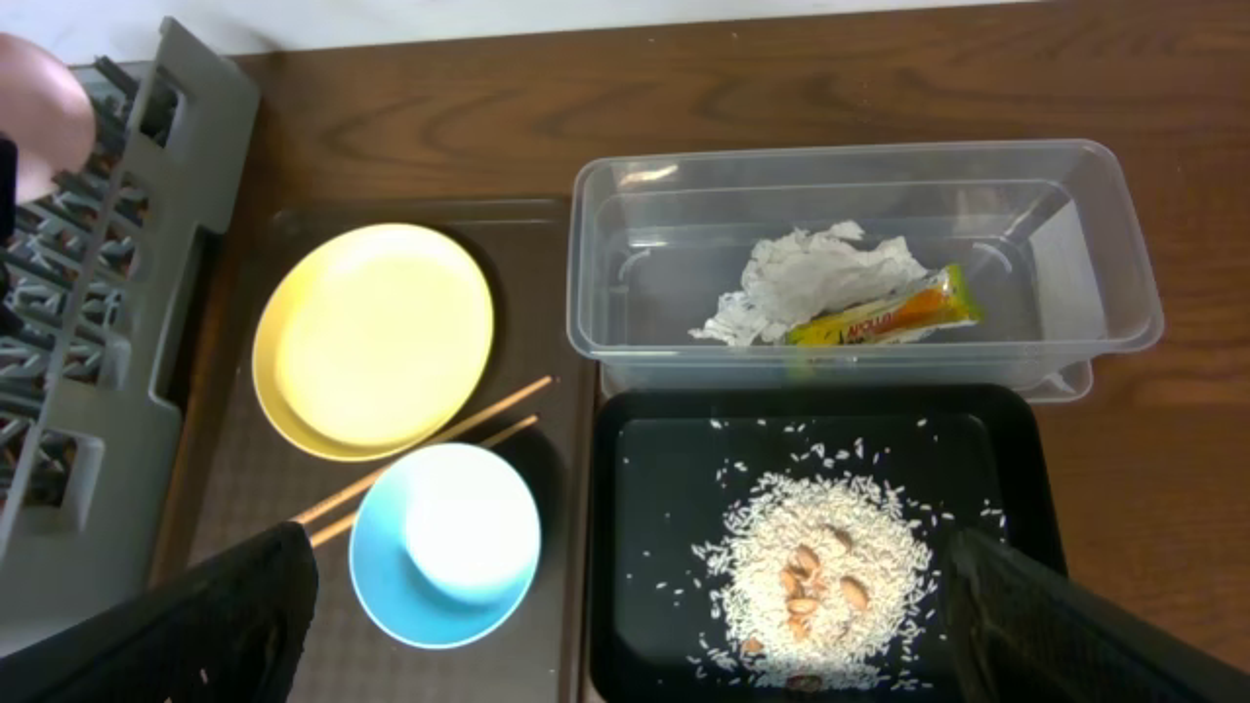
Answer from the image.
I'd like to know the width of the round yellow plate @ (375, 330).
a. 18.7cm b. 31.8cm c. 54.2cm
a. 18.7cm
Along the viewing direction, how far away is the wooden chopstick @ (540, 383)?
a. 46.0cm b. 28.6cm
a. 46.0cm
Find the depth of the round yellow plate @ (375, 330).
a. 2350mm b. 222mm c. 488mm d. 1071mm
c. 488mm
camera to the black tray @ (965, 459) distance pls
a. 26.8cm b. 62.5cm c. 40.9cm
c. 40.9cm
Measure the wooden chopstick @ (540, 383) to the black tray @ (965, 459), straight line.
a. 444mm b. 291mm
b. 291mm
